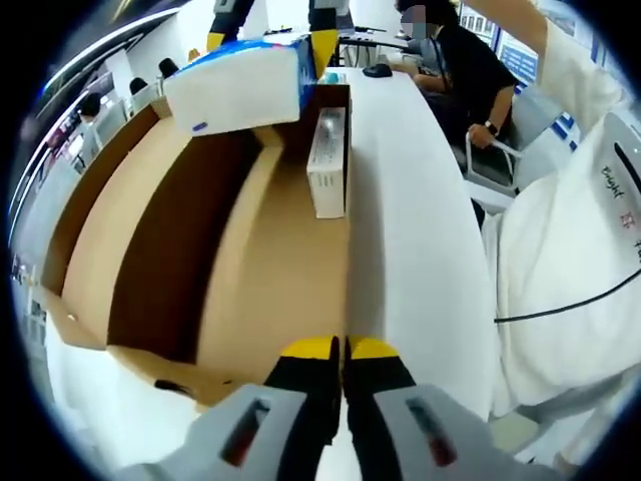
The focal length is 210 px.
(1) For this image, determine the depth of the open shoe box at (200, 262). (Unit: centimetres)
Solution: Around 19.5 cm.
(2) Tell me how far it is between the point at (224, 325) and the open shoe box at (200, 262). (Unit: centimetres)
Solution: Around 7.5 cm.
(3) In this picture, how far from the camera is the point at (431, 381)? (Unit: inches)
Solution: Around 5.6 in.
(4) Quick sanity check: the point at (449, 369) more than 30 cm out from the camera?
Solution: No.
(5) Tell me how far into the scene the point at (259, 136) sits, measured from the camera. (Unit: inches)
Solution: Around 9.7 in.
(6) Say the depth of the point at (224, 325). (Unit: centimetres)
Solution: Around 16.6 cm.
